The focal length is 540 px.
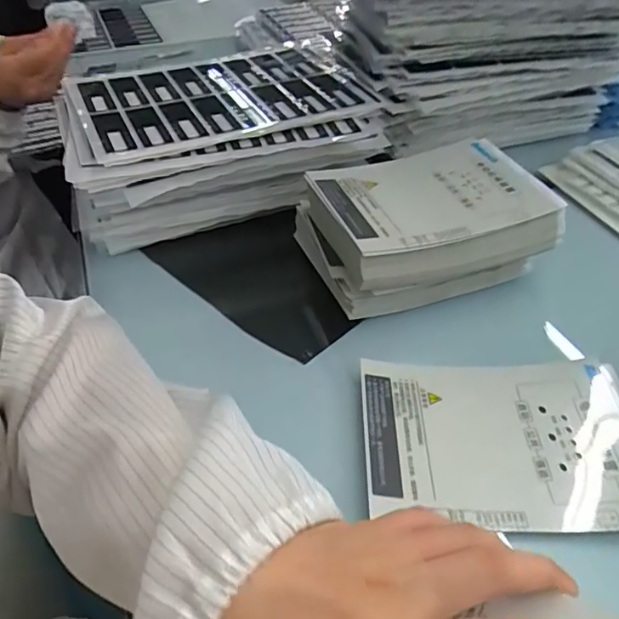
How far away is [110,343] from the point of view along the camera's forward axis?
0.332m

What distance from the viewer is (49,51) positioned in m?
0.594

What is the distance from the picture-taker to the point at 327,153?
525 millimetres

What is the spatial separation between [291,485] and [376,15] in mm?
464

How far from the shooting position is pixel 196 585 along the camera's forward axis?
0.643ft

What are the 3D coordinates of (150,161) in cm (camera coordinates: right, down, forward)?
(-13.8, -12.9, 47.2)

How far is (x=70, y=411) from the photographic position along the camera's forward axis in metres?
0.270

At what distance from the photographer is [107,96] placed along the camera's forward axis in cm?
58.2

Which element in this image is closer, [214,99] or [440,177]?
[440,177]

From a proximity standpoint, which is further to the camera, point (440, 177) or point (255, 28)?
point (255, 28)

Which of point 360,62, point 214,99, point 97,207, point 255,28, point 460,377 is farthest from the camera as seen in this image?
point 255,28

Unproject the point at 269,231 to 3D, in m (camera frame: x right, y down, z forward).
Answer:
(-0.043, -0.082, 0.573)

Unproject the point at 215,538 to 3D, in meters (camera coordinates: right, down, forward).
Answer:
(-0.036, 0.089, 0.207)

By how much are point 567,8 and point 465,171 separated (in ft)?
0.663

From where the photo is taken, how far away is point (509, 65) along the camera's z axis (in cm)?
58.1

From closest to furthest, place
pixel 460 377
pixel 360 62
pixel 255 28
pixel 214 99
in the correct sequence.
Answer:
pixel 460 377
pixel 214 99
pixel 360 62
pixel 255 28

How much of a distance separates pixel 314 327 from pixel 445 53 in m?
0.321

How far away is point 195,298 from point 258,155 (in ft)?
0.471

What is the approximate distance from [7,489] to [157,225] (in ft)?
0.959

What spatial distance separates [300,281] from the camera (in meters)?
0.600

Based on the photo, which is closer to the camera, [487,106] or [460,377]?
[460,377]

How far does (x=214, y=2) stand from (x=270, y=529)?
1229 millimetres

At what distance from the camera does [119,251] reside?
20.84 inches
